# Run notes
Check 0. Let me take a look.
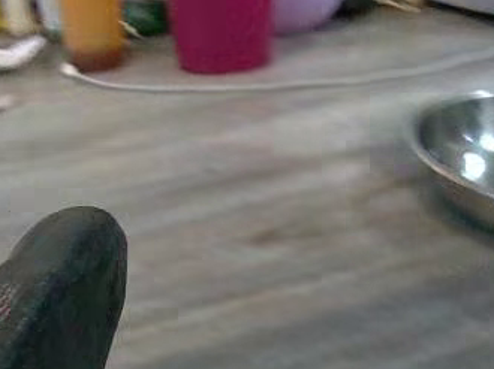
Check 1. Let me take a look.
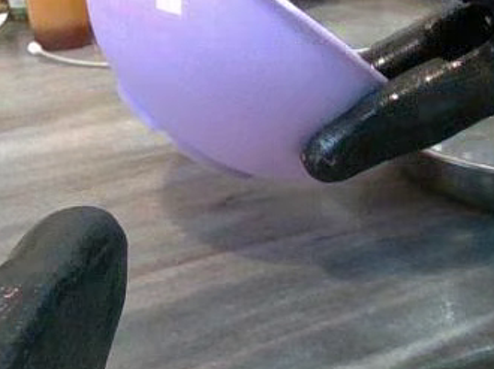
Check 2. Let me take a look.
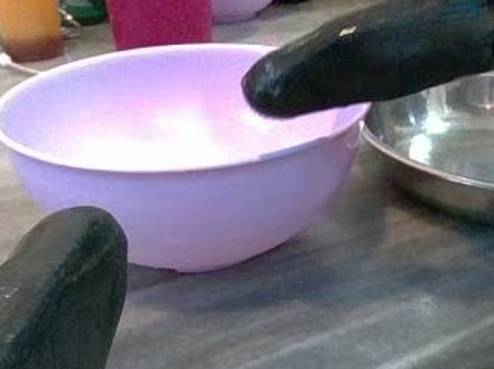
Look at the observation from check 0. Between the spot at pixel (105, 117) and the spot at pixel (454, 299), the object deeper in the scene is the spot at pixel (105, 117).
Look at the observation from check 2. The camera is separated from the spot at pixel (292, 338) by 0.20 m.
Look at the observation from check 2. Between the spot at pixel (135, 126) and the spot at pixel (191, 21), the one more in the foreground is the spot at pixel (135, 126).
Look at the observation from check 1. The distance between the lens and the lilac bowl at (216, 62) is 0.18 m.
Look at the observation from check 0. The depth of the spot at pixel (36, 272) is 0.07 m.
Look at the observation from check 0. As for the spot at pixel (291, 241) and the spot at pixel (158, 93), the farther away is the spot at pixel (158, 93).
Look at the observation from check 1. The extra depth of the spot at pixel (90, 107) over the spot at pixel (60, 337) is 0.33 m.
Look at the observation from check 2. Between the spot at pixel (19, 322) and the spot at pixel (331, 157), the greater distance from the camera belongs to the spot at pixel (331, 157).
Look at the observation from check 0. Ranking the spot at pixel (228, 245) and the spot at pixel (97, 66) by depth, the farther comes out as the spot at pixel (97, 66).
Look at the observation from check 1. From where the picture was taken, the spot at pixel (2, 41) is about 0.55 m away.
